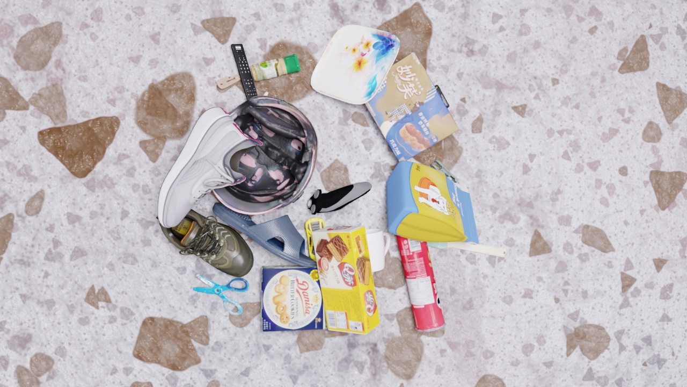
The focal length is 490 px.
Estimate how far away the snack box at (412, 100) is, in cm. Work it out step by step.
Opposite edges: (393, 64), (439, 141)
Actual span parallel to the image plane ≈ 20.8 cm
Span in the image = √((439 - 393)² + (141 - 64)²) = 90 px
Depth = focal length × actual span / span in the image = 490 × 20.8 / 90 = 113.2 cm
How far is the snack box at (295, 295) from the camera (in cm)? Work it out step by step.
Opposite edges: (291, 266), (291, 330)
Actual span parallel to the image plane ≈ 14.6 cm
Span in the image = 330 - 266 = 64 px
Depth = focal length × actual span / span in the image = 490 × 14.6 / 64 = 111.8 cm
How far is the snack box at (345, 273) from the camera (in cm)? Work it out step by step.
Opposite edges: (337, 226), (354, 333)
Actual span parallel to the image plane ≈ 23.9 cm
Span in the image = √((354 - 337)² + (333 - 226)²) = 108 px
Depth = focal length × actual span / span in the image = 490 × 23.9 / 108 = 108.4 cm
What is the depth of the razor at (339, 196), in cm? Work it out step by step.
Opposite edges: (307, 201), (369, 190)
Actual span parallel to the image plane ≈ 14.6 cm
Span in the image = √((369 - 307)² + (201 - 190)²) = 63 px
Depth = focal length × actual span / span in the image = 490 × 14.6 / 63 = 113.6 cm
